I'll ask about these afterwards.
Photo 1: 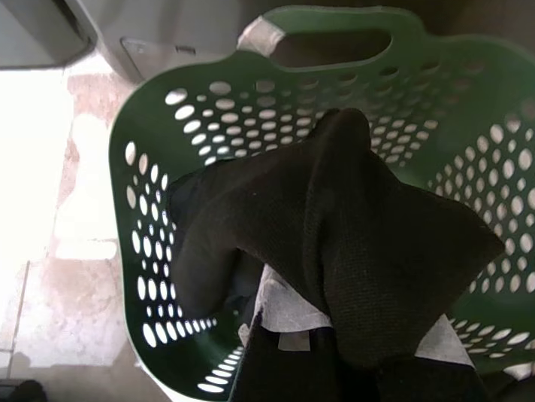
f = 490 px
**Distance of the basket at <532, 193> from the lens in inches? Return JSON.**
{"estimate_in": 17.6}

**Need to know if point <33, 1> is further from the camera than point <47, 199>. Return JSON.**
{"estimate": false}

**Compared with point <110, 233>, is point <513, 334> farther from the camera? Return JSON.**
{"estimate": false}

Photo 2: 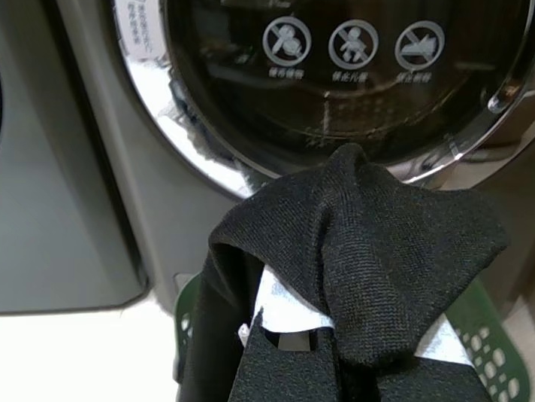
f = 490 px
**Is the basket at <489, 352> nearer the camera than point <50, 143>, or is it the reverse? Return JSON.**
{"estimate": "basket at <489, 352>"}

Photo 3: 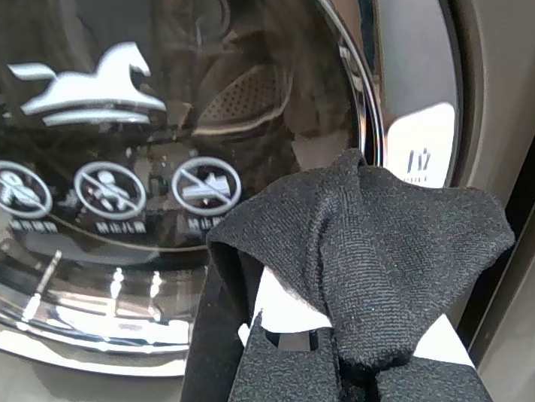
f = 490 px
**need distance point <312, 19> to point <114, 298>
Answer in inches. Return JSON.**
{"estimate_in": 12.7}

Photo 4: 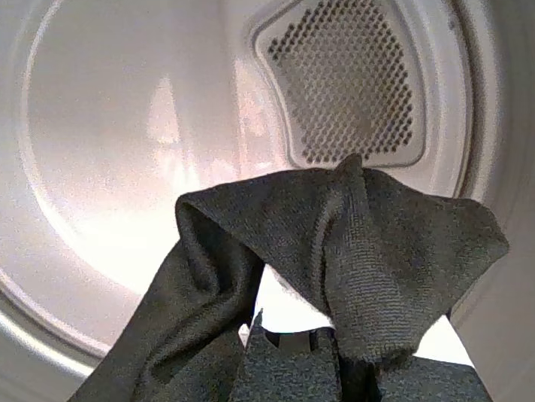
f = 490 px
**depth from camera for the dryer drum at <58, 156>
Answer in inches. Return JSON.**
{"estimate_in": 20.3}

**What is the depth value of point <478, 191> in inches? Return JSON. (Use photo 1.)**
{"estimate_in": 21.0}

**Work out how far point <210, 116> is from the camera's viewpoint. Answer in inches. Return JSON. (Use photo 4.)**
{"estimate_in": 19.8}

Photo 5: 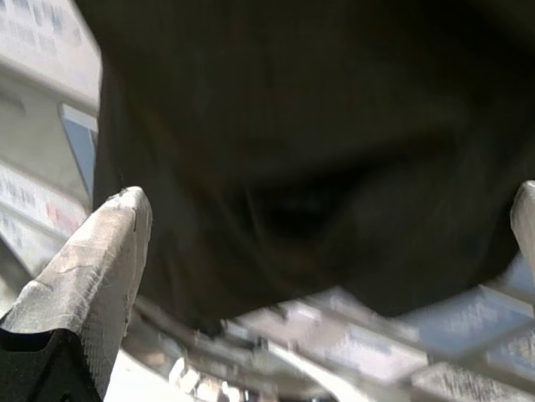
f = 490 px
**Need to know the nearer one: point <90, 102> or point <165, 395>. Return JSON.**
{"estimate": "point <90, 102>"}

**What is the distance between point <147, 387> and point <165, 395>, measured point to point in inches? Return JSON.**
{"estimate_in": 1.9}

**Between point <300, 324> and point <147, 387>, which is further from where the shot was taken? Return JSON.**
{"estimate": "point <147, 387>"}

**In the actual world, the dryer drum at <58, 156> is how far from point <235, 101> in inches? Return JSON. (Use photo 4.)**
{"estimate_in": 7.5}

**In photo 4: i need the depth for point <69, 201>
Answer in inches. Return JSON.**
{"estimate_in": 20.6}

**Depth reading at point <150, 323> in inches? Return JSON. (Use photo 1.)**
{"estimate_in": 15.8}

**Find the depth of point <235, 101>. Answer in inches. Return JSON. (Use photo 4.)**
{"estimate_in": 19.6}

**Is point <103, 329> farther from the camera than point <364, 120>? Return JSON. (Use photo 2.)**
{"estimate": true}

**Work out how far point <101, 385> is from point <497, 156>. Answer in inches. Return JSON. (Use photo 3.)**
{"estimate_in": 19.2}

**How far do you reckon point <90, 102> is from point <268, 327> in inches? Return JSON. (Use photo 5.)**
{"estimate_in": 10.3}

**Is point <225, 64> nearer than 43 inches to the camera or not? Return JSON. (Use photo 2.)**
{"estimate": true}

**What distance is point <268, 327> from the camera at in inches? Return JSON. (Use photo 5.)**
{"estimate_in": 16.8}

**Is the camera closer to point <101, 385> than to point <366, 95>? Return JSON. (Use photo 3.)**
{"estimate": false}

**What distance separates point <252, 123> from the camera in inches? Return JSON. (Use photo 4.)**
{"estimate_in": 19.7}

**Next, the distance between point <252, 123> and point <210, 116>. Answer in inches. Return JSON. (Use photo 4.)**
{"estimate_in": 1.7}

